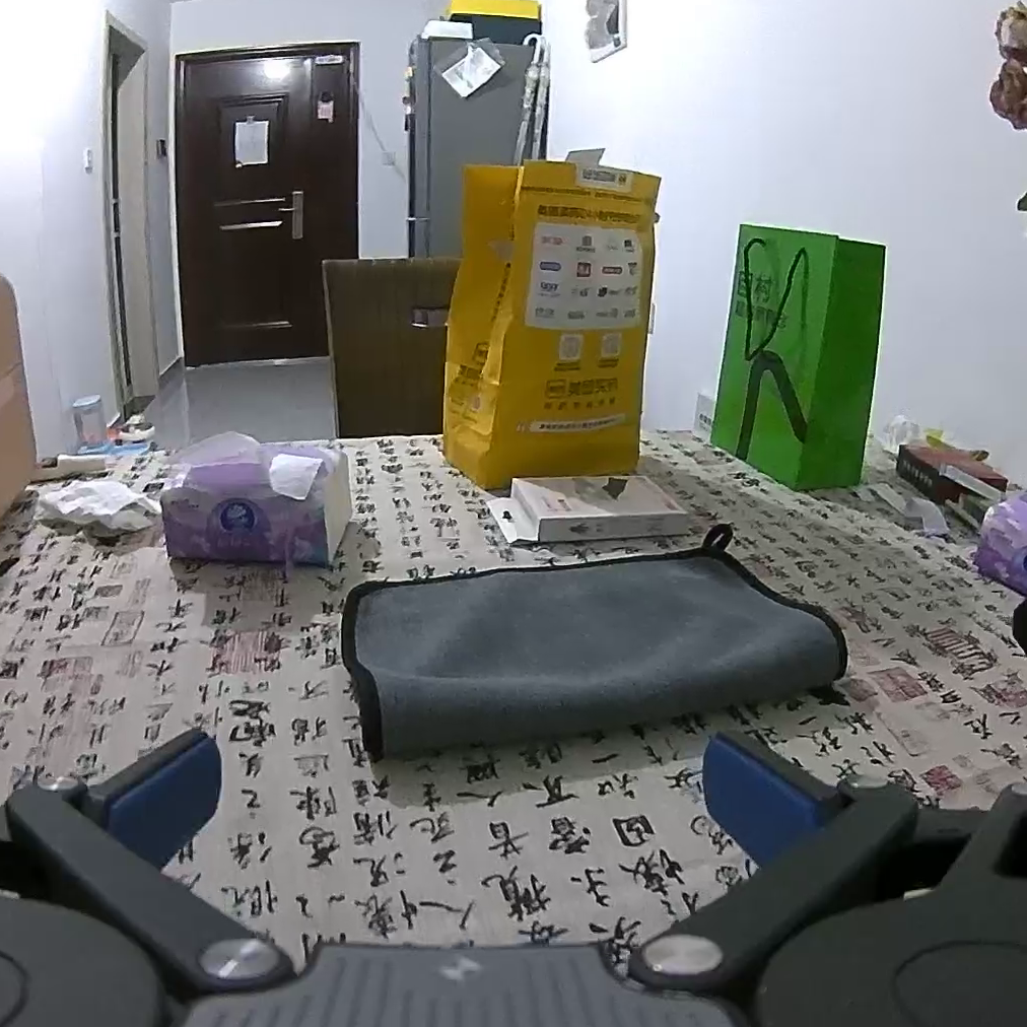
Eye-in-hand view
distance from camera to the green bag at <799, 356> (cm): 71.5
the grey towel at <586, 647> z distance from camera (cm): 45.0
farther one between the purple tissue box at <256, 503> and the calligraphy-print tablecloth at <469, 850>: purple tissue box
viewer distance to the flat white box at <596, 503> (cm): 63.4
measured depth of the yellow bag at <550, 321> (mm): 643
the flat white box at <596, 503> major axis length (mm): 150
